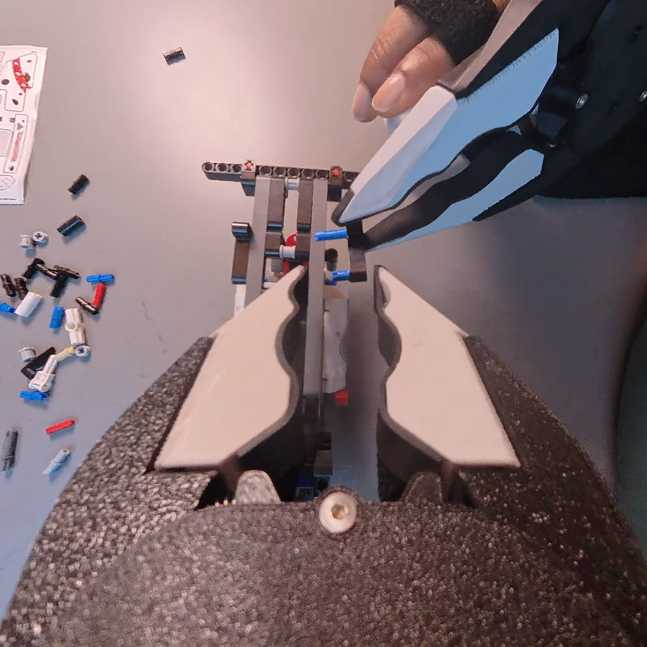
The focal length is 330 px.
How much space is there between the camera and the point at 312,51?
26.6 centimetres

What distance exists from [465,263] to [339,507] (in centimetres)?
23.0

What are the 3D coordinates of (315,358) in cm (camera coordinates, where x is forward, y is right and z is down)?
(15.9, -0.2, 1.6)

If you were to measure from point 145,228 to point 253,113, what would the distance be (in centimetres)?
12.5

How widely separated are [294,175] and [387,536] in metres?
0.176

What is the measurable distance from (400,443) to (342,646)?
35 mm

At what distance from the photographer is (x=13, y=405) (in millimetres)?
236

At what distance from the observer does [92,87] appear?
0.864 ft

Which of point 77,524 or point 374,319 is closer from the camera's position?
point 77,524

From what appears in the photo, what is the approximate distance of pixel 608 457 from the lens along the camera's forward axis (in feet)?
0.729

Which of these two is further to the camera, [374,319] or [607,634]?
[374,319]

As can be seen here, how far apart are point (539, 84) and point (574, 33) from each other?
0.66 inches

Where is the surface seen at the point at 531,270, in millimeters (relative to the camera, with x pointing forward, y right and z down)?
(240, 164, -43)

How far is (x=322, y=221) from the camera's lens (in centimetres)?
17.2

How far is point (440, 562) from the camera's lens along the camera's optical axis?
1.87 inches

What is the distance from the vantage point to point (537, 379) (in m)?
0.230

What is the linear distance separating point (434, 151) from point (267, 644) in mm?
143

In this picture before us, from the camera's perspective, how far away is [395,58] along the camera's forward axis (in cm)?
13.1

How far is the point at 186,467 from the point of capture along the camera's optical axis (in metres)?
0.066

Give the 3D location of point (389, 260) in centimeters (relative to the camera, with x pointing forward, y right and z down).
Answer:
(24.4, 5.2, -5.0)
